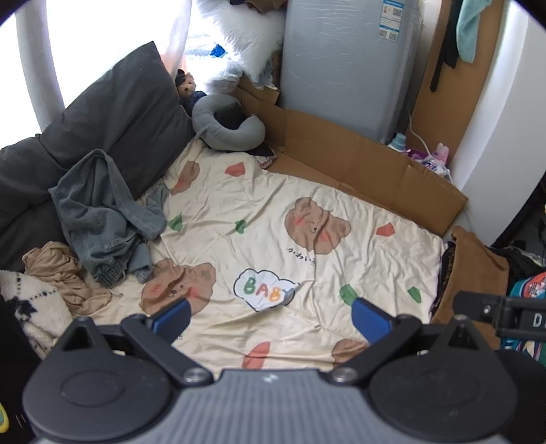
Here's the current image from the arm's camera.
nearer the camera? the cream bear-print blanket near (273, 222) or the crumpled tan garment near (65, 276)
the crumpled tan garment
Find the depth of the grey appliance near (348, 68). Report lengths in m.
0.668m
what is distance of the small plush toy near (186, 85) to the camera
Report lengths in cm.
80.9cm
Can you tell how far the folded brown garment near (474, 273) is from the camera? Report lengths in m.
0.556m
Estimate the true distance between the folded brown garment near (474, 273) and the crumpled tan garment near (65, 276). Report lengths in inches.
45.3in
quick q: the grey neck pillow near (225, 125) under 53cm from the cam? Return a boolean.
false
